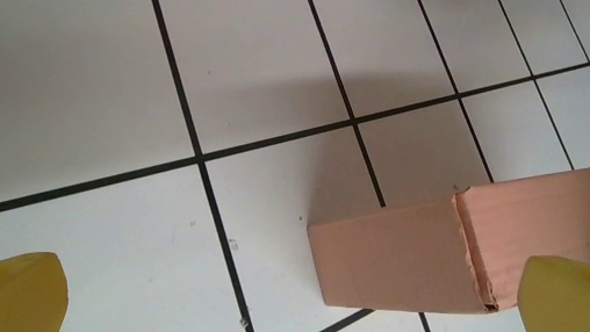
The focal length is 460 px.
Given the gripper's current pointing direction, how far ahead of the fingertips is the box at <404, 253>? Report lengths in cm.

Approximately 6.9cm.

Estimate the left/right move needed to align the gripper with the box at <404, 253>. Report lengths in cm.

4.5cm right.

